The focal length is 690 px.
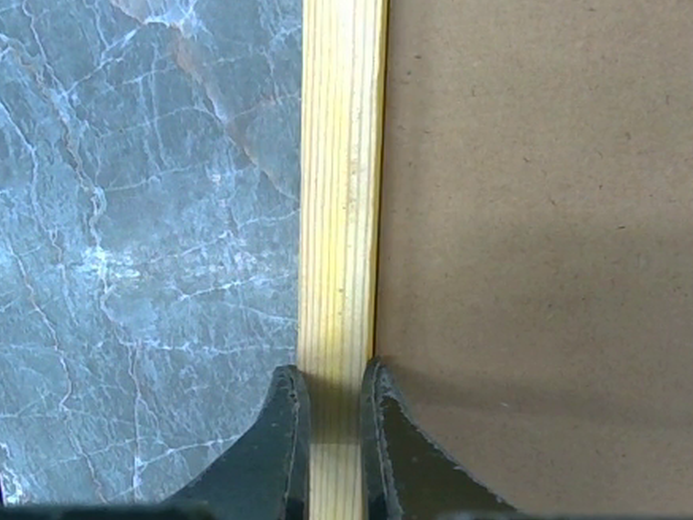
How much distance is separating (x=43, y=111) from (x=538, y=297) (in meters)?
0.120

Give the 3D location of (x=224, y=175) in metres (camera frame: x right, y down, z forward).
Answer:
(-0.028, -0.019, 0.158)

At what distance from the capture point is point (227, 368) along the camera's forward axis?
0.168 metres

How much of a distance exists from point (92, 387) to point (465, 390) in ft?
0.311

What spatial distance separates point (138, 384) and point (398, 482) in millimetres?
108

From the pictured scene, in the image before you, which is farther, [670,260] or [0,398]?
[0,398]

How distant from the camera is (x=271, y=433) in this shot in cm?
10.0

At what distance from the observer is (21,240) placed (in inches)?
6.65

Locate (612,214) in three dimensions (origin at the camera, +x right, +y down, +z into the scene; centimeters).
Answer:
(5.4, -0.9, 13.8)

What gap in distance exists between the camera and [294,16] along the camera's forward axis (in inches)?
5.88

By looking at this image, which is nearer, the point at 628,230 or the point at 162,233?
the point at 628,230

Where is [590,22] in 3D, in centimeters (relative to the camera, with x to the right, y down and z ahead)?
(4.6, -4.5, 13.2)

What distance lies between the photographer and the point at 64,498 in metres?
0.183

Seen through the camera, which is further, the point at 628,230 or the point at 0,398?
the point at 0,398

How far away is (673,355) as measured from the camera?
142 millimetres

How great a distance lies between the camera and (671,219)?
13.7 cm

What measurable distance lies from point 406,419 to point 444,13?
0.078 meters

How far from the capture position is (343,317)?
0.464 ft

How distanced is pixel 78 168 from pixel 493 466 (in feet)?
0.390

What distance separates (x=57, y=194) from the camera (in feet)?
0.542

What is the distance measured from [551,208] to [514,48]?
3.2 centimetres
